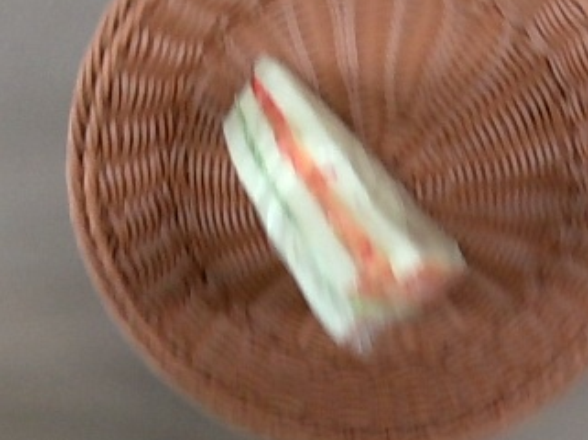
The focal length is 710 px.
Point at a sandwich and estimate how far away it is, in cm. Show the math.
Position in the image: (337, 226)
Edge pixels: (275, 246), (371, 155)
Span in the image = sqrt((371 - 275)^2 + (246 - 155)^2) = 132 px
Physical span: about 5.9 cm
Depth = focal length * physical span / span in the image = 710 * 5.9 / 132 = 31.7 cm
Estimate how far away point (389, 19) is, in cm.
35.6
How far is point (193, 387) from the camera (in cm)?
38.9
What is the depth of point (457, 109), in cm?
37.2
